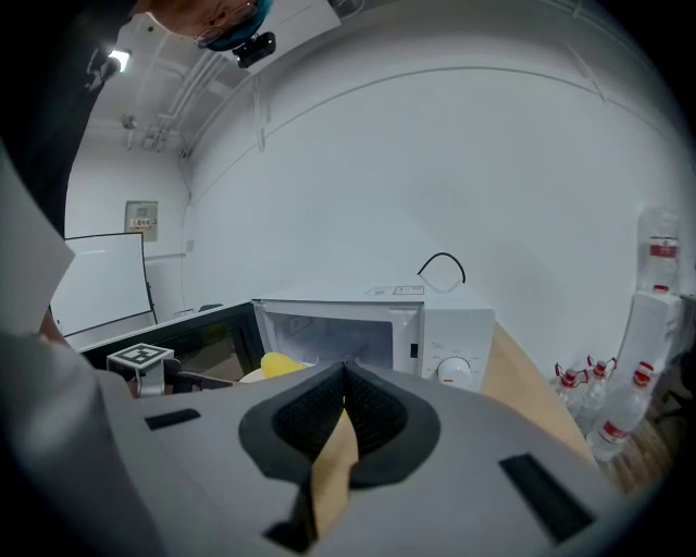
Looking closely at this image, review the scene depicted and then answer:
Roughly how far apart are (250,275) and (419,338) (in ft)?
4.140

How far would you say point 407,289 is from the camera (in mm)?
272

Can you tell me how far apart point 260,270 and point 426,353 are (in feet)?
3.836

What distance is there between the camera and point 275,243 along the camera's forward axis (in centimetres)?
98.6

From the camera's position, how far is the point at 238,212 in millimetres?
1114

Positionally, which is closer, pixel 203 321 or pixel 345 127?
pixel 203 321

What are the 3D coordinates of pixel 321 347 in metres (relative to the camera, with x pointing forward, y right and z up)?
(0.471, -0.082, -0.207)

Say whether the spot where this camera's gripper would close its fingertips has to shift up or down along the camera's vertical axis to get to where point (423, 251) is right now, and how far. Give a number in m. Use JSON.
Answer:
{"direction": "up", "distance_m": 0.170}

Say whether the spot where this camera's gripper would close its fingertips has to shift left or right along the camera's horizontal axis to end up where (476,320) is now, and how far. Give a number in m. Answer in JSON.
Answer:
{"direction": "right", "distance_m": 0.137}

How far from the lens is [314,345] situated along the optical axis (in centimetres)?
48.0

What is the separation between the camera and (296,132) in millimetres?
819

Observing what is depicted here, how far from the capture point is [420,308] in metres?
0.192

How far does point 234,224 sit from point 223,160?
30.29 inches

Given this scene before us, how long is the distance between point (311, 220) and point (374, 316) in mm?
776

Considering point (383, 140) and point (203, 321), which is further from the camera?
point (383, 140)

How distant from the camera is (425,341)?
6.52 inches

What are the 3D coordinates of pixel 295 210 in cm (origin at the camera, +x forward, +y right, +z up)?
(89.2, -31.1, 40.1)

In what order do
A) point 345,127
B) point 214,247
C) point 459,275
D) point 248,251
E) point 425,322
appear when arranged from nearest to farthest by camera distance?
point 425,322 → point 459,275 → point 345,127 → point 248,251 → point 214,247

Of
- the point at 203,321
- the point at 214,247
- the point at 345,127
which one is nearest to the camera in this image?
the point at 203,321

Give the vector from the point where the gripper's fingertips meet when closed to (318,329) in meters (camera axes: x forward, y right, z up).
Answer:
(0.425, -0.095, -0.115)

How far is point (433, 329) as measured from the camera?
0.160m

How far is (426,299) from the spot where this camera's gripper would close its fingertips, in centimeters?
14.0

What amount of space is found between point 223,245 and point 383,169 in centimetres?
142.6

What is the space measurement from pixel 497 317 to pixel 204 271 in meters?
2.433

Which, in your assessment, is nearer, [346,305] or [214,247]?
[346,305]

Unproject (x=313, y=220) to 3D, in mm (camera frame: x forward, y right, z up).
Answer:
(854, -189, 321)

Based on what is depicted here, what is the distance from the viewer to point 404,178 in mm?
644
